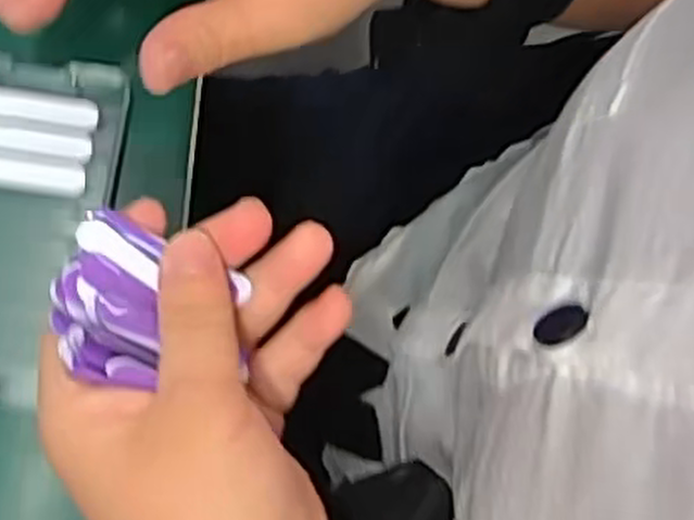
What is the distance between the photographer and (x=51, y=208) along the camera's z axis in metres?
0.287

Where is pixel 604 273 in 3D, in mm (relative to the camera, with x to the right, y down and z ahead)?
(65, 3, 237)

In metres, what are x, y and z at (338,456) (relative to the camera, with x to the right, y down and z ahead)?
(-0.006, 0.092, 0.419)

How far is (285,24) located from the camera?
27.1 centimetres

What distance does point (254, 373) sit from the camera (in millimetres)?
264

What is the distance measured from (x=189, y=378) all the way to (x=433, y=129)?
0.289 meters

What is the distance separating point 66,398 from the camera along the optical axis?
23.3 centimetres

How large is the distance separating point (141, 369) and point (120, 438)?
20 millimetres

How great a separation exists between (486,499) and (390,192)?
0.252 meters

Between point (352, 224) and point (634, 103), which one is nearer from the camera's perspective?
point (634, 103)

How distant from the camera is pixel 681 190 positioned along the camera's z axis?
230mm

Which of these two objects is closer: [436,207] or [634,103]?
[634,103]

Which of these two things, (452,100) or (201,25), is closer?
(201,25)

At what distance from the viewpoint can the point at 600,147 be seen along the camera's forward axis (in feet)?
0.837

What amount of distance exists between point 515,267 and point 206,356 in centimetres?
9.9

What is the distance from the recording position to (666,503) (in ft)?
0.670

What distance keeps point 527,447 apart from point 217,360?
83mm

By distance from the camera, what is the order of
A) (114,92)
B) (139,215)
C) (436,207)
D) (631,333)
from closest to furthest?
(631,333), (139,215), (114,92), (436,207)

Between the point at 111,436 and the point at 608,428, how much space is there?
0.123 m

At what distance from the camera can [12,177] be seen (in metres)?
0.284

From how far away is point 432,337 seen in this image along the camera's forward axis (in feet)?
1.115

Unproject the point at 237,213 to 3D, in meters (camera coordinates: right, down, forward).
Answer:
(-0.032, -0.014, 0.248)

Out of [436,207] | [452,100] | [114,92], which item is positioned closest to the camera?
[114,92]
